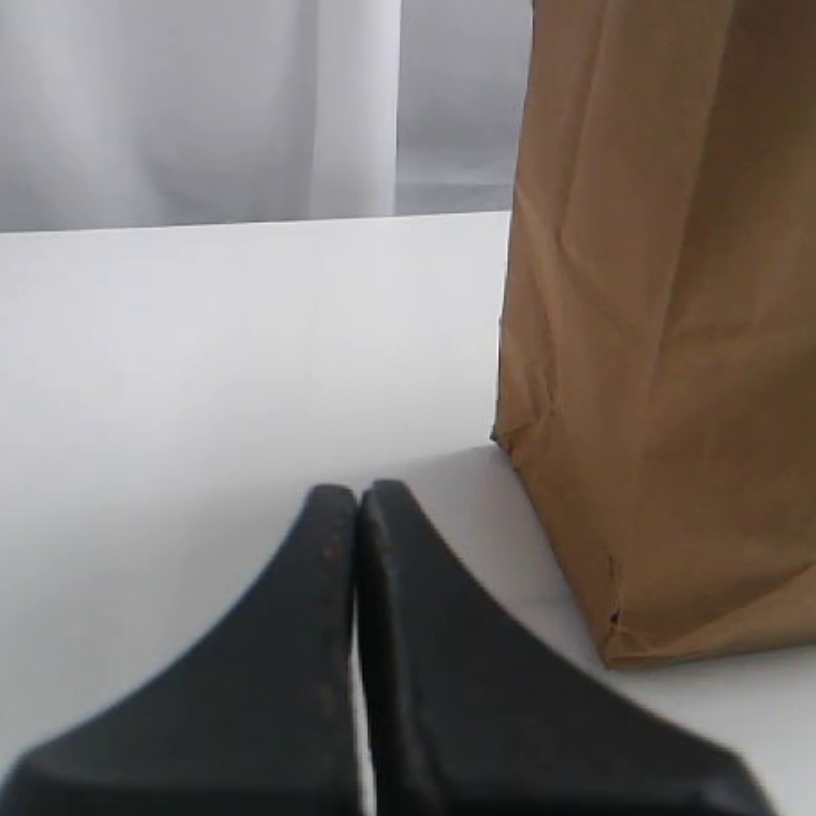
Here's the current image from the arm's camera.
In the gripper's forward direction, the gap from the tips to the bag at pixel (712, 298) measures 13.1cm.
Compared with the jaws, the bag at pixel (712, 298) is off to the right.
